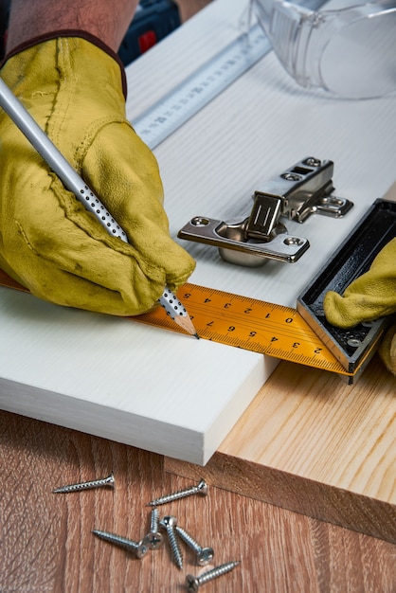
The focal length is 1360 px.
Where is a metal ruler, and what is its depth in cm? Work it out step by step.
Location: (201, 87)
Endpoints: (140, 136), (264, 35)
Span in pixels = √((264 - 140)² + (136 - 35)²) = 160 px
Physical span ≈ 10.4 cm
Distance from the camera = focal length · physical span / span in pixels = 1360 · 10.4 / 160 = 88.4 cm
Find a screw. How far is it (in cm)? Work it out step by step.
Location: (86, 485)
Endpoints: (52, 491), (114, 479)
Span in pixels = √((114 - 52)² + (491 - 479)²) = 63 px
Physical span ≈ 2.7 cm
Distance from the camera = focal length · physical span / span in pixels = 1360 · 2.7 / 63 = 58.3 cm
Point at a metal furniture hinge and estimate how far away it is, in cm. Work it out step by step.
Location: (269, 213)
Endpoints: (180, 238), (332, 185)
Span in pixels = √((332 - 180)² + (238 - 185)²) = 161 px
Physical span ≈ 8.0 cm
Distance from the camera = focal length · physical span / span in pixels = 1360 · 8.0 / 161 = 67.6 cm
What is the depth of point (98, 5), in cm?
78.0
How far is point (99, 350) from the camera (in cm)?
62.0
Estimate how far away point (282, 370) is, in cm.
63.2
